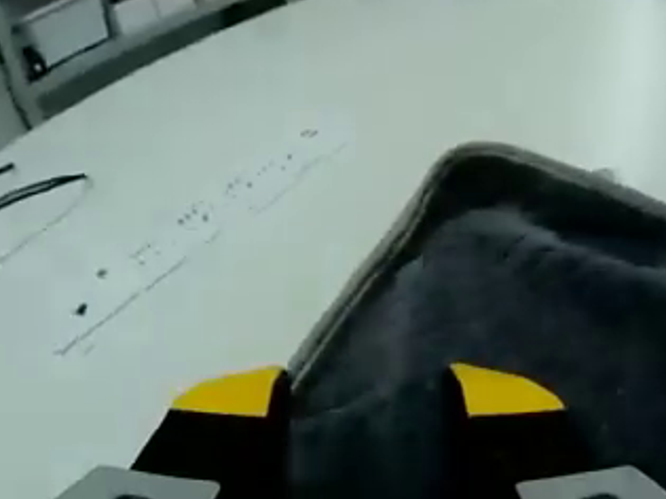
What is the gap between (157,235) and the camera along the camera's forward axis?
0.301 m

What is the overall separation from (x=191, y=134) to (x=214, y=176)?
113 mm

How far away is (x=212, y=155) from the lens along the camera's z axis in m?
0.380

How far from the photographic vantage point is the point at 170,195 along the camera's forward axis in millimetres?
342

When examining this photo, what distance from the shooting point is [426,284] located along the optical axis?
0.197 meters

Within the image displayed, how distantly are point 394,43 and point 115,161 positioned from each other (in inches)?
14.60

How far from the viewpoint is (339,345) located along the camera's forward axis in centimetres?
18.8

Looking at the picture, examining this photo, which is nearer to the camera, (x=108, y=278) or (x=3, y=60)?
(x=108, y=278)

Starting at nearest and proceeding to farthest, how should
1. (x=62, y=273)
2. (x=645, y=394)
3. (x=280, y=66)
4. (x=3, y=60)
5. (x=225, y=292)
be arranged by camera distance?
(x=645, y=394) < (x=225, y=292) < (x=62, y=273) < (x=280, y=66) < (x=3, y=60)

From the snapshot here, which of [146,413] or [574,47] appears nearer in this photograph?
[146,413]

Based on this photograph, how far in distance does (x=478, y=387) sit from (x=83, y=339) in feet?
0.749

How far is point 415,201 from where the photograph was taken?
0.741 ft

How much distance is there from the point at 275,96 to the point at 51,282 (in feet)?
0.989

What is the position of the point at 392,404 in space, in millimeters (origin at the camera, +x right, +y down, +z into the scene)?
(20, 57, 156)

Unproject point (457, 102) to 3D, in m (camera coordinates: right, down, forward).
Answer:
(0.105, -0.123, 0.354)

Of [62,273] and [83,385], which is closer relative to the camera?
[83,385]

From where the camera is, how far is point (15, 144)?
62.6cm

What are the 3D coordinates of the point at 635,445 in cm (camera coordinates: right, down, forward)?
(9.6, 7.0, 11.3)

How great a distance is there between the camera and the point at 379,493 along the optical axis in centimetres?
13.1

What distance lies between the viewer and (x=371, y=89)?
418 mm

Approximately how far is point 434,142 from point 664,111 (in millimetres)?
196

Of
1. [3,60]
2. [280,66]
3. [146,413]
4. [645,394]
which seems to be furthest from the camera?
[3,60]

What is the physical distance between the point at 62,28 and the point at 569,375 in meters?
2.222
